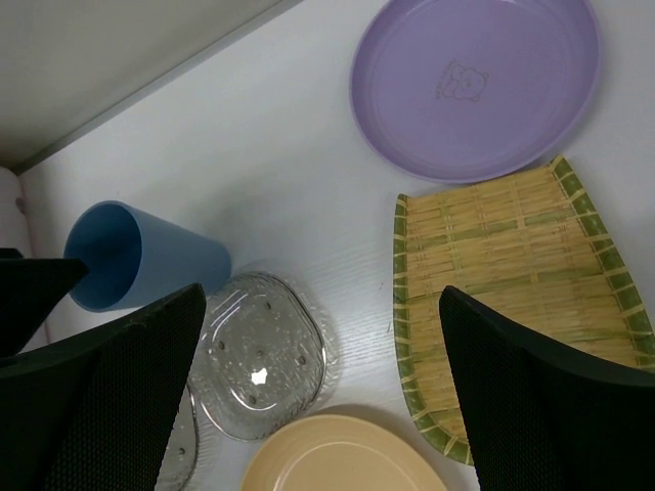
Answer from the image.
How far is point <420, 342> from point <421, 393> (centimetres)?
About 3.8 centimetres
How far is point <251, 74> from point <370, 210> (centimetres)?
About 21.3 centimetres
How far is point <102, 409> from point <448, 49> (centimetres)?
About 37.7 centimetres
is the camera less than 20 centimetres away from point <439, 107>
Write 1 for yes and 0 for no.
0
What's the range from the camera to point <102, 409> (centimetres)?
About 8.5 centimetres
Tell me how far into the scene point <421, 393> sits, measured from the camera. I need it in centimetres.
About 30.3 centimetres
